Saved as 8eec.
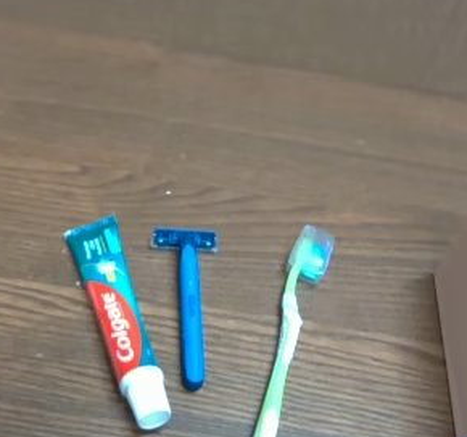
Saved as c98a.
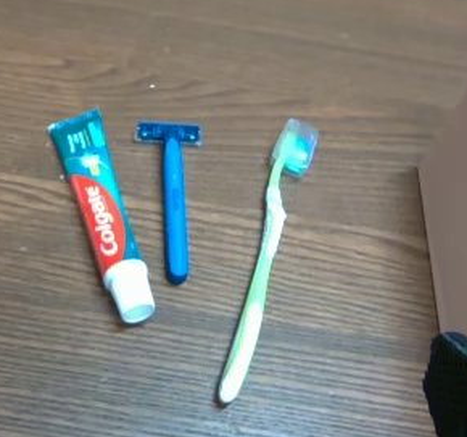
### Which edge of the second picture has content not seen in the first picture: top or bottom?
bottom

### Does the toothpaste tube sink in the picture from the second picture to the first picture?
yes

